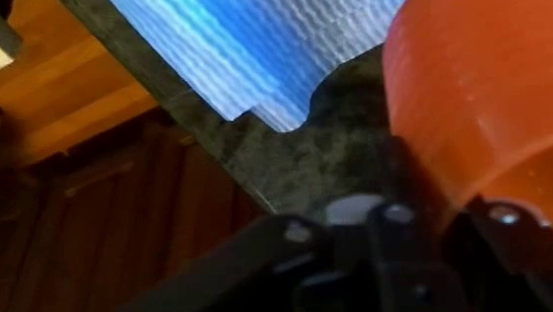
If you measured from the camera, would the spot at pixel column 265, row 111 or the spot at pixel column 16, row 273 be closer? Use a full sentence. Between the spot at pixel column 16, row 273 and the spot at pixel column 265, row 111, the nearer to the camera turns out to be the spot at pixel column 265, row 111.
Estimate how far from the lens the spot at pixel column 39, row 122 is. Round it. Use a full sentence. As far as I can tell, the spot at pixel column 39, row 122 is 1.9 m from the camera.
Let me know the depth of the spot at pixel column 533, row 250. Round it. Use a full sentence. In this image, the depth of the spot at pixel column 533, row 250 is roughly 0.1 m.
For this image, determine the depth of the spot at pixel column 104, row 125. Round it. Use a full sentence. Looking through the camera, the spot at pixel column 104, row 125 is about 1.9 m away.
Quick one: the spot at pixel column 328, row 227 nearer the lens than the spot at pixel column 52, row 225? yep
